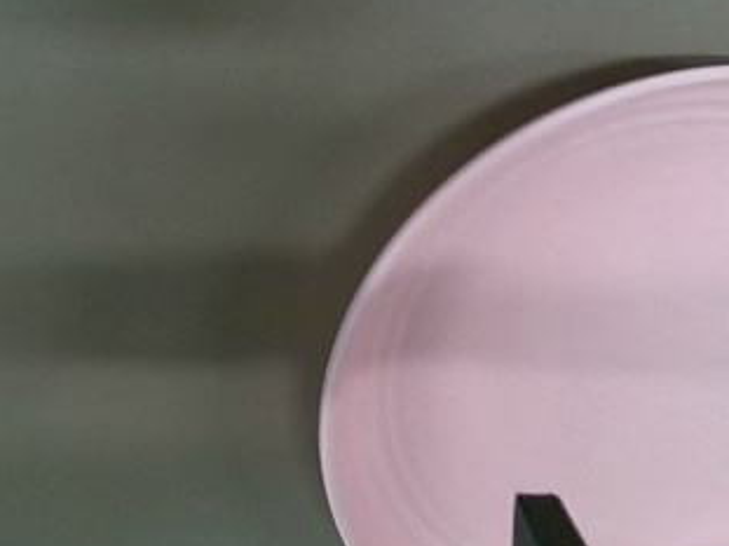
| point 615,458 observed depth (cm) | 27.8 |
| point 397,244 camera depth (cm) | 22.0 |
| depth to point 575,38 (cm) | 22.6 |
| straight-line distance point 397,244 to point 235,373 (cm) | 7.0 |
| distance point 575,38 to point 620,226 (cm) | 5.1 |
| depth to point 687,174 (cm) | 23.7 |
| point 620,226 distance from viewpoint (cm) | 24.3 |
